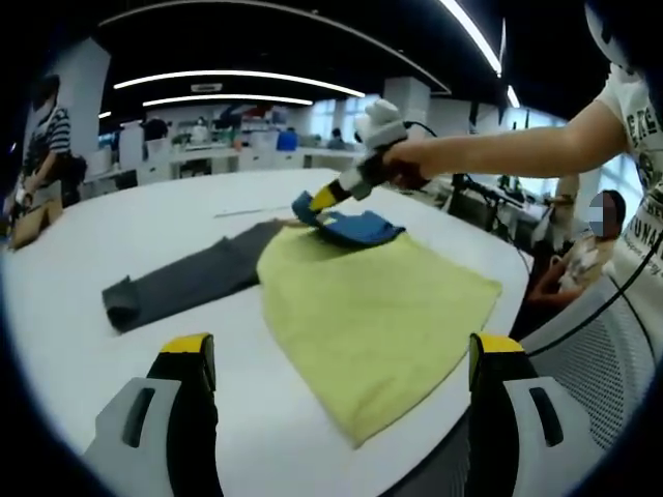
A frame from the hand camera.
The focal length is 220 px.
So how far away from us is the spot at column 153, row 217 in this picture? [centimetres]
42.5 cm

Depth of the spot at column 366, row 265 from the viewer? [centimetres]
36.1 cm

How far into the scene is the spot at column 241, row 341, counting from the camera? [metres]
0.196 m

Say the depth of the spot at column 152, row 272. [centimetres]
25.1 cm

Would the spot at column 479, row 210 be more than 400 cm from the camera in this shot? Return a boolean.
false

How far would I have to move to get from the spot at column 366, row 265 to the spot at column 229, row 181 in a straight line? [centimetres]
73.0 cm

